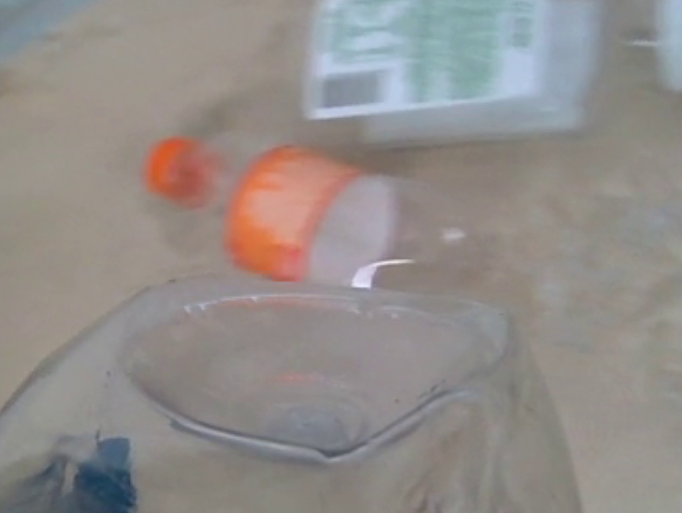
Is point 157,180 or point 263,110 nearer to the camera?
point 157,180

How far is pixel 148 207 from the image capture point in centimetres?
39.8

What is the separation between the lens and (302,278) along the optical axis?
276 millimetres

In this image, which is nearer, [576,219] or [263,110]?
[576,219]

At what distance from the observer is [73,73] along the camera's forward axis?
0.454m

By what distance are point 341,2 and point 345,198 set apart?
0.084 meters

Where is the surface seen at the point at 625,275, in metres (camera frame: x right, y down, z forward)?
(0.100, 0.007, 0.271)

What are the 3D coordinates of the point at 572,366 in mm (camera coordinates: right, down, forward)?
(84, 40, 274)

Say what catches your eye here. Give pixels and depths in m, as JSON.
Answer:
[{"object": "orange label", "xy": [300, 211], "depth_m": 0.273}, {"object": "white-green label", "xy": [450, 36], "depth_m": 0.278}]

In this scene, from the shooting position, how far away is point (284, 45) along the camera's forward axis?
37.0 cm

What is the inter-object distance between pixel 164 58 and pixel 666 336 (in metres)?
0.294

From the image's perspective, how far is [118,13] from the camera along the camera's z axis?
44.1cm

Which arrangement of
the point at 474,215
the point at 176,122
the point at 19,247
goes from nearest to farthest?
the point at 474,215 < the point at 176,122 < the point at 19,247

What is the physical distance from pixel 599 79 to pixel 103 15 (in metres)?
0.301

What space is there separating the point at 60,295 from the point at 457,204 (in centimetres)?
24.6

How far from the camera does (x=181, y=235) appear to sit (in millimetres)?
381

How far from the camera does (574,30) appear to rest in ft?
0.969

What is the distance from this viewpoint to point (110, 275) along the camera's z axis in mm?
403
